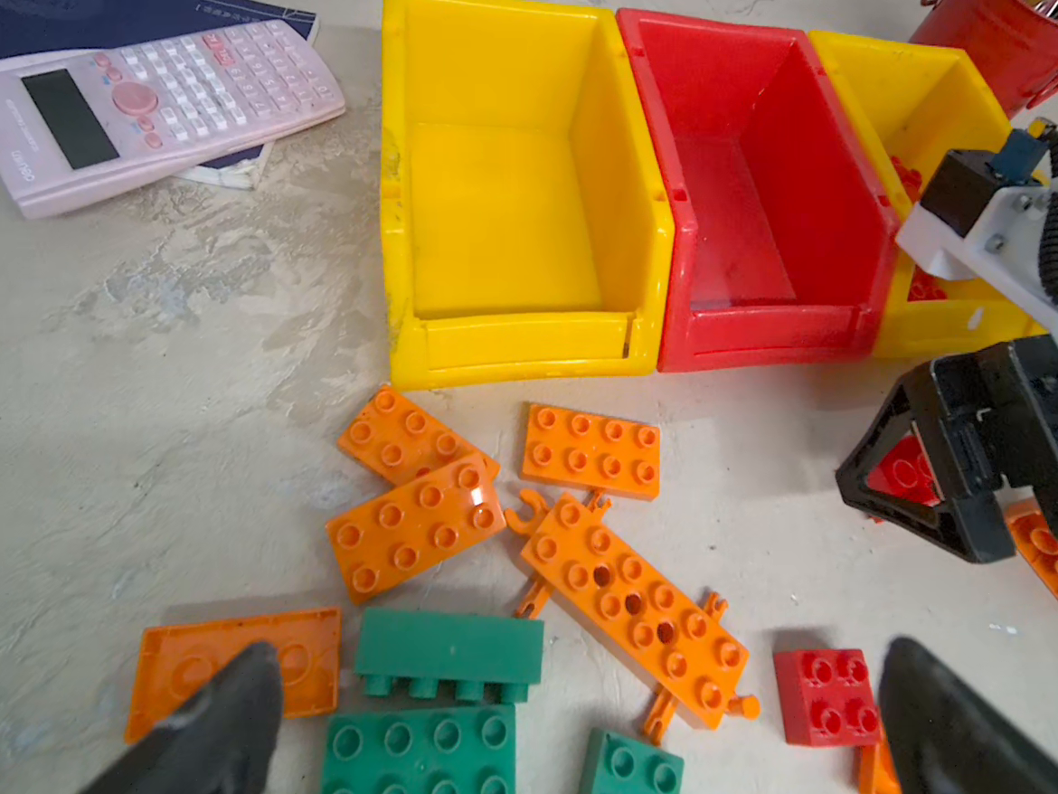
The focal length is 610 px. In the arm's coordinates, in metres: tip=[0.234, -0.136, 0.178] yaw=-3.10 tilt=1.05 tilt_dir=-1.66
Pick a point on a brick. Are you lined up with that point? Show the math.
Brick: at (423, 768)
Going straight down, the gripper lands at: (479, 705)
Offset right in the picture ≈ -0.017 m
Offset up in the picture ≈ -0.017 m
Picture right, in the arm's axes = (cos(yaw), sin(yaw)) = (cos(-3.10), sin(-3.10)) = (-0.999, -0.042)
Picture up, in the arm's axes = (-sin(yaw), cos(yaw)) = (0.042, -0.999)
Move = offset right × picture right + offset up × picture up = -0.017 × (-0.999, -0.042) + (-0.017) × (0.042, -0.999) = (0.016, 0.018) m
Target = tip + move = (0.234, -0.136) + (0.016, 0.018) = (0.250, -0.118) m
Distance to move = √(0.016² + 0.018²) = 0.024 m
Lined up (within 0.02 m)? 0.024 ≥ 0.02, so no
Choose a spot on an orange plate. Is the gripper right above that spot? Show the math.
Orange plate: at (580, 451)
Going straight down, the gripper lands at: (479, 705)
Offset right in the picture ≈ 0.038 m
Offset up in the picture ≈ 0.093 m
Picture right, in the arm's axes = (cos(yaw), sin(yaw)) = (cos(-3.10), sin(-3.10)) = (-0.999, -0.042)
Picture up, in the arm's axes = (-sin(yaw), cos(yaw)) = (0.042, -0.999)
Move = offset right × picture right + offset up × picture up = 0.038 × (-0.999, -0.042) + 0.093 × (0.042, -0.999) = (-0.034, -0.095) m
Target = tip + move = (0.234, -0.136) + (-0.034, -0.095) = (0.200, -0.231) m
Distance to move = √((-0.034)² + (-0.095)²) = 0.101 m
Lined up (within 0.02 m)? 0.101 ≥ 0.02, so no
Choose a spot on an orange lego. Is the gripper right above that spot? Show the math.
Orange lego: at (423, 523)
Going straight down, the gripper lands at: (479, 705)
Offset right in the picture ≈ -0.027 m
Offset up in the picture ≈ 0.057 m
Picture right, in the arm's axes = (cos(yaw), sin(yaw)) = (cos(-3.10), sin(-3.10)) = (-0.999, -0.042)
Picture up, in the arm's axes = (-sin(yaw), cos(yaw)) = (0.042, -0.999)
Move = offset right × picture right + offset up × picture up = -0.027 × (-0.999, -0.042) + 0.057 × (0.042, -0.999) = (0.029, -0.056) m
Target = tip + move = (0.234, -0.136) + (0.029, -0.056) = (0.263, -0.192) m
Distance to move = √(0.029² + (-0.056)²) = 0.063 m
Lined up (within 0.02 m)? 0.063 ≥ 0.02, so no
